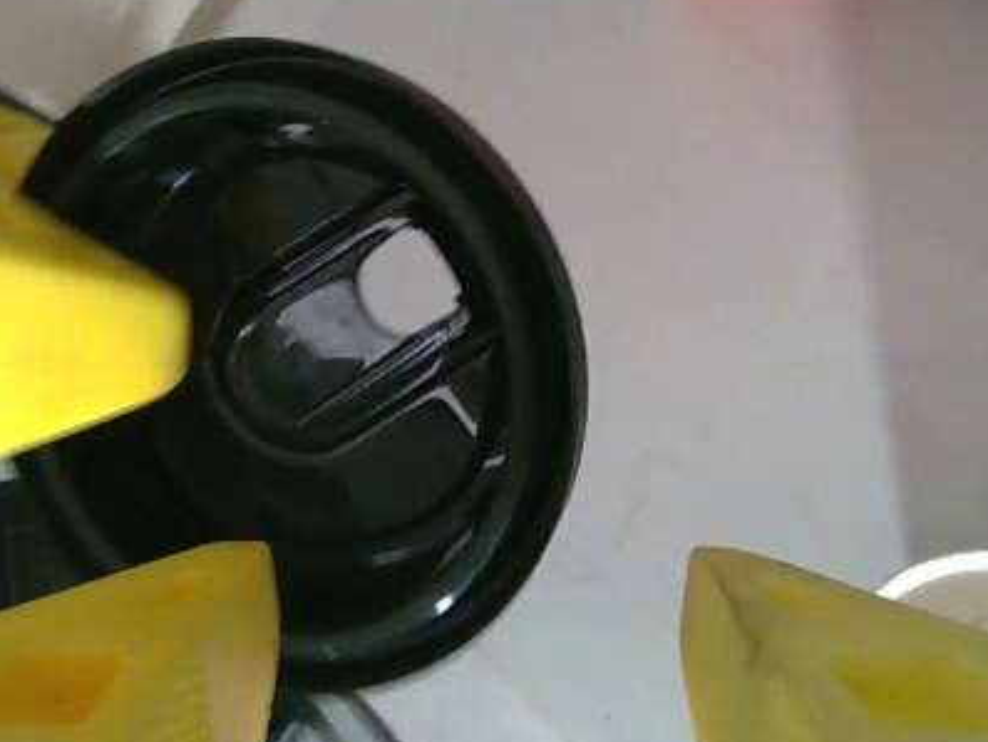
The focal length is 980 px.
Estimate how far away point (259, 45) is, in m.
0.122
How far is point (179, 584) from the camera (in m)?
0.081
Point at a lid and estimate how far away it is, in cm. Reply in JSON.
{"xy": [376, 415], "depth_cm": 13.2}
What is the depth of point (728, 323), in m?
0.408
